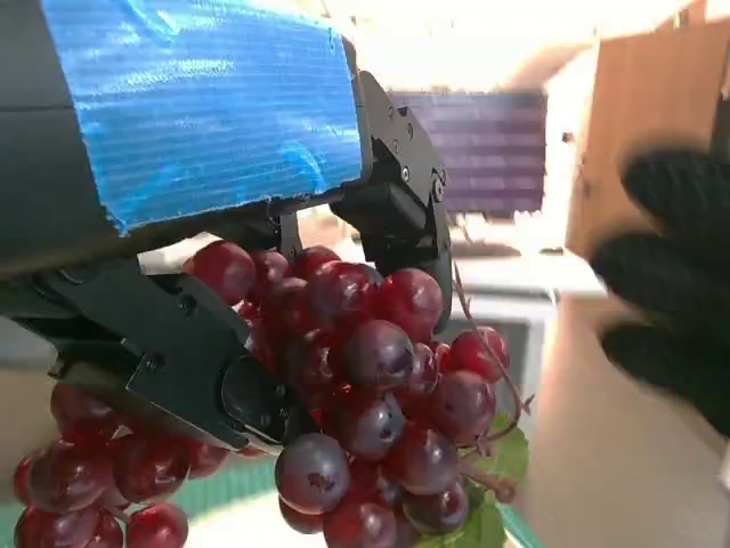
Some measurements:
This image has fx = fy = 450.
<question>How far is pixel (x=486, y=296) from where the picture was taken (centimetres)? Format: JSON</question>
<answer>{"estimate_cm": 113.2}</answer>
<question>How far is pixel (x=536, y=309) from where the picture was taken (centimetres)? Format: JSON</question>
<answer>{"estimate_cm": 110.7}</answer>
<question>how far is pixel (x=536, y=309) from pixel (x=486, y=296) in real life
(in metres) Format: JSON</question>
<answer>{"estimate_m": 0.126}</answer>
